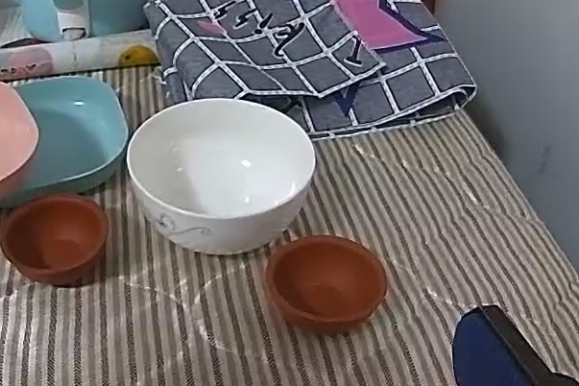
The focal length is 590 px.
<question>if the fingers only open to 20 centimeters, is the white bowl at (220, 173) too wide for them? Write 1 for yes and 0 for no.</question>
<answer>0</answer>
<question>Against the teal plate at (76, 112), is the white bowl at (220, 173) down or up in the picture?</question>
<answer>down</answer>
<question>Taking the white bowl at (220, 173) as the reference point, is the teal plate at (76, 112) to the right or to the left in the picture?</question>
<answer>left</answer>
